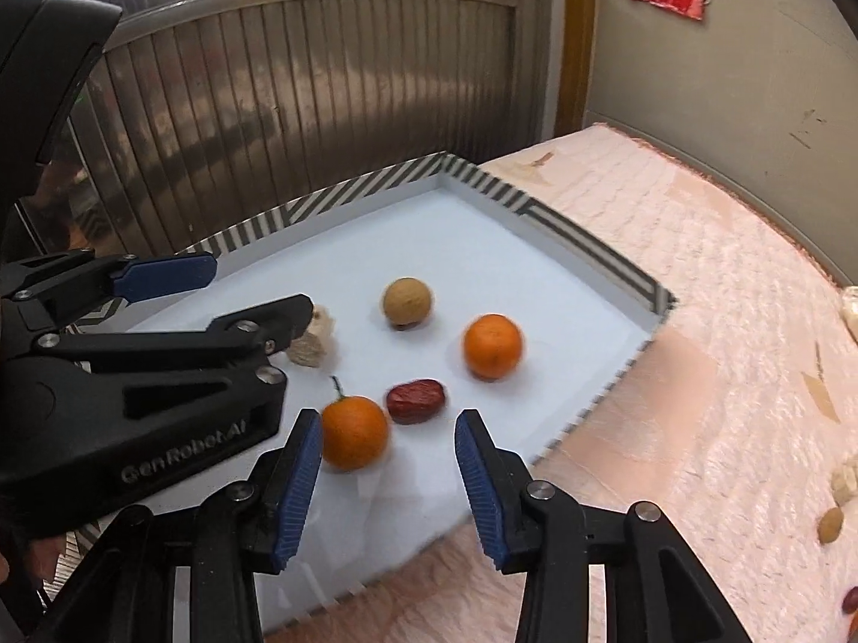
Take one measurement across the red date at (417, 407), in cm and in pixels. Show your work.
True span: about 2.0 cm
Endpoints: (410, 382), (422, 422)
Span in pixels = sqrt((422 - 410)^2 + (422 - 382)^2) = 42 px
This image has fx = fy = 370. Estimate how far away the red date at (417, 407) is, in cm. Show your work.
Distance = focal length * true span / span in pixels = 370 * 2.0 / 42 = 17.6 cm
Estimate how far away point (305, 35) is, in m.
0.29
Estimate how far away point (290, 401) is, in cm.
18.4
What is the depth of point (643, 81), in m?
0.47
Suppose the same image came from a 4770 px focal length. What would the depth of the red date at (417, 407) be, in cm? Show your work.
Distance = focal length * true span / span in pixels = 4770 * 2.0 / 42 = 227.1 cm
